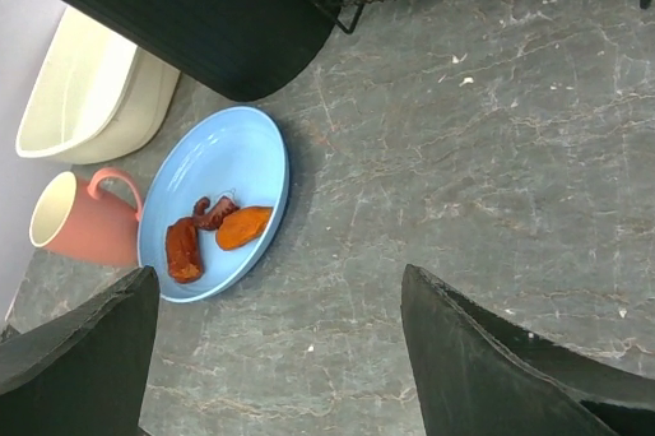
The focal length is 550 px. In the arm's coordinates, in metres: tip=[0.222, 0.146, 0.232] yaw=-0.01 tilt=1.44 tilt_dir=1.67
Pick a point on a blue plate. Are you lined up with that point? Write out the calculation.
Blue plate: at (228, 157)
Going straight down, the gripper lands at: (542, 400)
Gap right in the picture ≈ -0.246 m
Gap up in the picture ≈ 0.266 m
Picture right, in the arm's axes = (cos(yaw), sin(yaw)) = (cos(-0.01), sin(-0.01)) = (1.000, -0.010)
Picture up, in the arm's axes = (-sin(yaw), cos(yaw)) = (0.010, 1.000)
Move = gap right × picture right + gap up × picture up = -0.246 × (1.000, -0.010) + 0.266 × (0.010, 1.000) = (-0.243, 0.268) m
Target = tip + move = (0.222, 0.146) + (-0.243, 0.268) = (-0.021, 0.414) m
Length of the move = √((-0.243)² + 0.268²) = 0.362 m
Lined up (within 0.02 m)? 0.362 ≥ 0.02, so no
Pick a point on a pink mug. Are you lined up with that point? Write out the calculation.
Pink mug: at (86, 223)
Going straight down, the gripper lands at: (542, 400)
Gap right in the picture ≈ -0.366 m
Gap up in the picture ≈ 0.199 m
Picture right, in the arm's axes = (cos(yaw), sin(yaw)) = (cos(-0.01), sin(-0.01)) = (1.000, -0.010)
Picture up, in the arm's axes = (-sin(yaw), cos(yaw)) = (0.010, 1.000)
Move = gap right × picture right + gap up × picture up = -0.366 × (1.000, -0.010) + 0.199 × (0.010, 1.000) = (-0.364, 0.203) m
Target = tip + move = (0.222, 0.146) + (-0.364, 0.203) = (-0.142, 0.349) m
Length of the move = √((-0.364)² + 0.203²) = 0.417 m
Lined up (within 0.02 m)? 0.417 ≥ 0.02, so no
